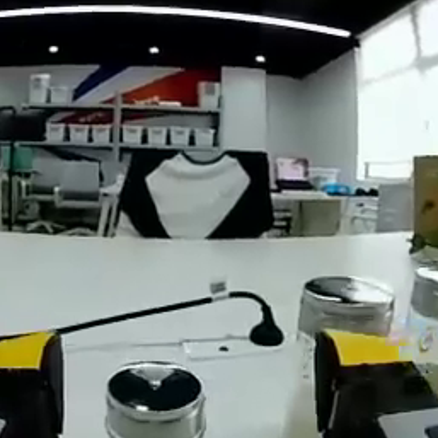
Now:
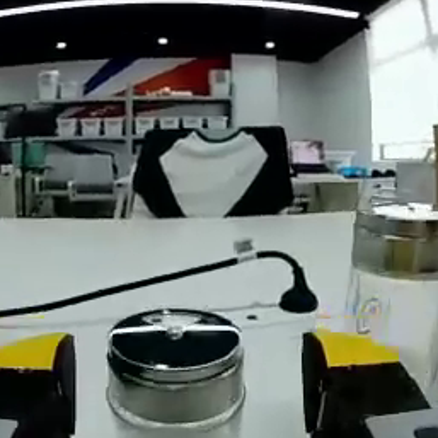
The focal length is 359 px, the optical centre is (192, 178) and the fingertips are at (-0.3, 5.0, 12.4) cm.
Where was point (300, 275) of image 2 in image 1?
[268, 313]
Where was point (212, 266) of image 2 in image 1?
[188, 304]
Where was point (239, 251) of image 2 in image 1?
[213, 291]
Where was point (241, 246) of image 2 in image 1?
[215, 286]
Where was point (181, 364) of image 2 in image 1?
[158, 409]
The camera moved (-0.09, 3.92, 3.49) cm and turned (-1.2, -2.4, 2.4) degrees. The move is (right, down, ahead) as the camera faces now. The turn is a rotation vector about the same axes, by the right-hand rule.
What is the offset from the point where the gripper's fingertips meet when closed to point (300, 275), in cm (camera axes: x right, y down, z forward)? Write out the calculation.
In image 1: (268, 313)
Lens distortion: too large to triangulate
Estimated depth ≈ 31.8 cm
Right of the camera ≈ 10.2 cm
Down from the camera ≈ 9.1 cm
From the fingertips = (right, down, depth) - fingertips = (10.2, 9.1, 31.8) - (-0.3, 5.0, 12.4) = (10.5, 4.1, 19.4) cm
Would the fingertips close on that exact spot? no
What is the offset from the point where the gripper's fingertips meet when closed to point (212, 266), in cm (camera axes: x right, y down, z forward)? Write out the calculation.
In image 1: (188, 304)
Lens distortion: too large to triangulate
Estimated depth ≈ 30.9 cm
Right of the camera ≈ 1.8 cm
Down from the camera ≈ 7.8 cm
From the fingertips = (right, down, depth) - fingertips = (1.8, 7.8, 30.9) - (-0.3, 5.0, 12.4) = (2.1, 2.8, 18.5) cm
Would the fingertips close on that exact spot? no
